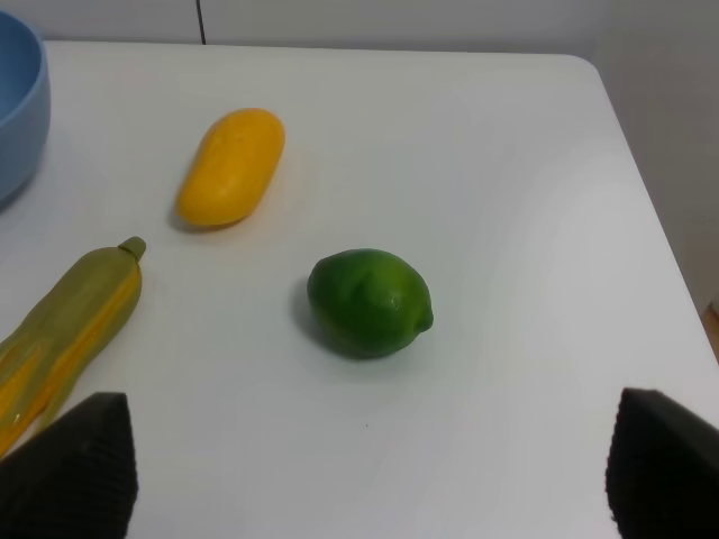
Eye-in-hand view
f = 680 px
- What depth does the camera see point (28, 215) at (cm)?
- I'd say 53.1 cm.
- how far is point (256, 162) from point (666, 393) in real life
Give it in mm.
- Around 333 mm, point to point.
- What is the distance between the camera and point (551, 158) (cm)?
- Somewhere near 60.9 cm.
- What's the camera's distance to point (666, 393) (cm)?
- Its depth is about 45.7 cm.
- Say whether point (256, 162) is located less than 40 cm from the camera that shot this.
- no
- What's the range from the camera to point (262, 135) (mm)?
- Somewhere near 540 mm.
